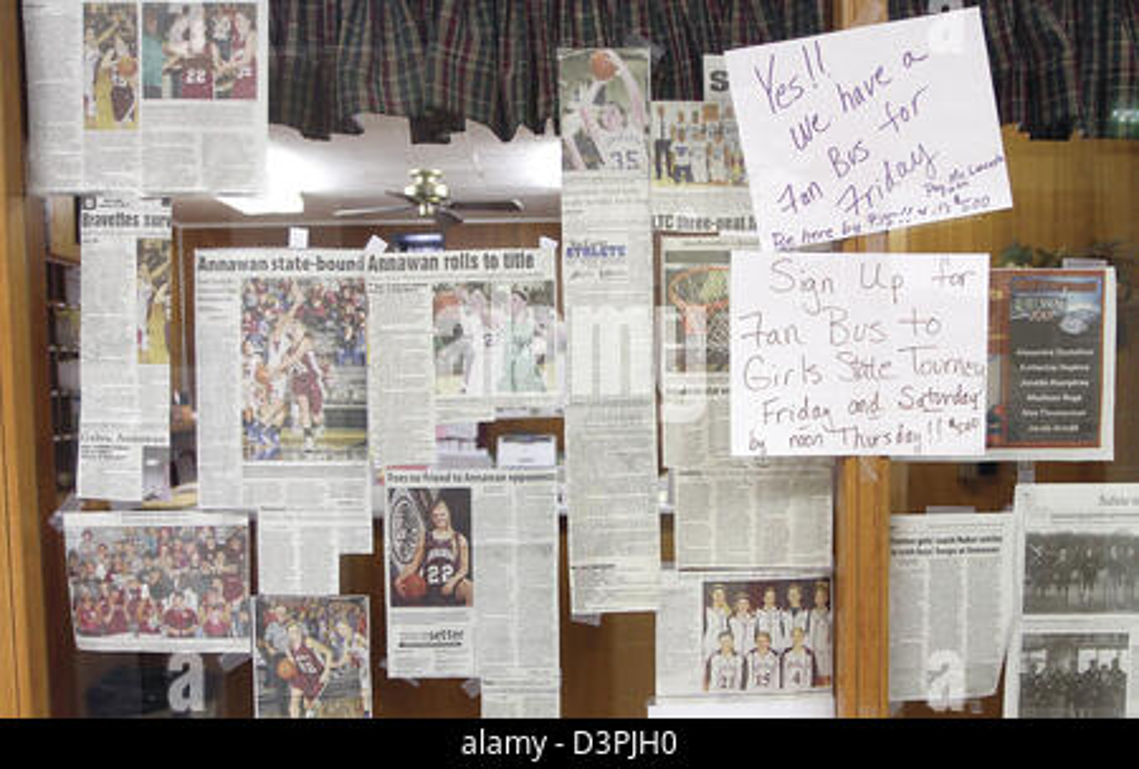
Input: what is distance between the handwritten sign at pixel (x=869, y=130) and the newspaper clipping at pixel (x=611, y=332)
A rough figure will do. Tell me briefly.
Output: Just about 341mm.
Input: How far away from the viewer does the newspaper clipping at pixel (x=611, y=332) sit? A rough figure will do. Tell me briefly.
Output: 1064mm, roughly.
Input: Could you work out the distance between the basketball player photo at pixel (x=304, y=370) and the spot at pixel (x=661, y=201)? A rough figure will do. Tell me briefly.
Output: About 430mm.
